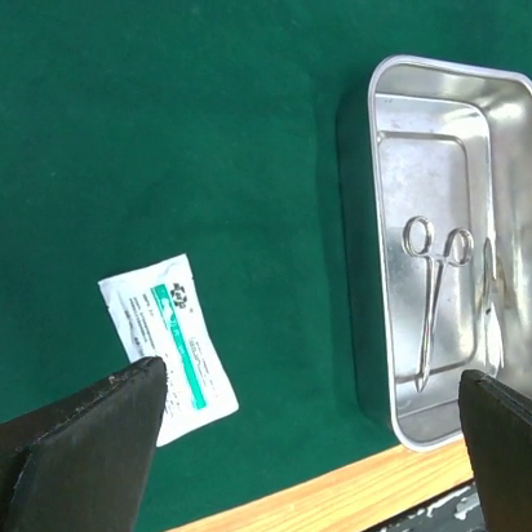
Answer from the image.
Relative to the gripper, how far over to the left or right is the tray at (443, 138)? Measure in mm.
Looks like 91 mm right.
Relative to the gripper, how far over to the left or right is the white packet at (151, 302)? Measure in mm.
Looks like 86 mm left.
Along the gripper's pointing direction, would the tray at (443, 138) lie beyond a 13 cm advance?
yes
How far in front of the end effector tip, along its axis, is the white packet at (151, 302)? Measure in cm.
That'd be 9.1 cm.
